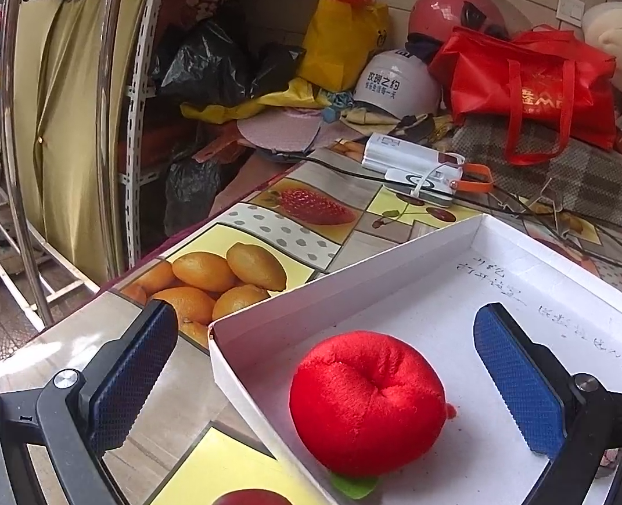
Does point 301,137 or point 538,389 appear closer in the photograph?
point 538,389

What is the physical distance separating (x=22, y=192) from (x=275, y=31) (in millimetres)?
1211

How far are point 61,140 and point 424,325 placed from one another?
47.42 inches

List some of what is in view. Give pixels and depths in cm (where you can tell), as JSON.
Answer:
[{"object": "red plush fruit", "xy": [368, 401], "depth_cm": 12.9}, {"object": "metal rack", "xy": [10, 107]}, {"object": "white tray", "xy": [592, 288], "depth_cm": 26.1}, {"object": "fruit-print tablecloth", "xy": [237, 270], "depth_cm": 25.4}]

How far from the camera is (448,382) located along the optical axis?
0.648 feet

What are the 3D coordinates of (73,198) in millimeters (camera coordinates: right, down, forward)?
(-785, -153, 981)

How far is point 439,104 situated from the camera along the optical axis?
2.501 ft

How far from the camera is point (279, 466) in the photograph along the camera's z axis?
14.3cm

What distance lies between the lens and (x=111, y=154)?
80.5cm

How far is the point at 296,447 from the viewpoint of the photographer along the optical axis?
15.1cm

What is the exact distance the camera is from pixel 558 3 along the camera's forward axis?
0.628m

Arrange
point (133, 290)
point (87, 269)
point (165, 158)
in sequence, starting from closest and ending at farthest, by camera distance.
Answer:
1. point (133, 290)
2. point (165, 158)
3. point (87, 269)

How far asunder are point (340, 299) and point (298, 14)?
1.009 m

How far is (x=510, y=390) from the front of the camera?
0.274 ft

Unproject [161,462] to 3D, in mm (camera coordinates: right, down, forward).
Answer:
(-67, 96, 130)

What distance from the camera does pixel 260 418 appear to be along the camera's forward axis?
127 millimetres

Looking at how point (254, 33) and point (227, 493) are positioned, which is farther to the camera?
point (254, 33)

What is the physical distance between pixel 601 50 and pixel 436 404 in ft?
2.771
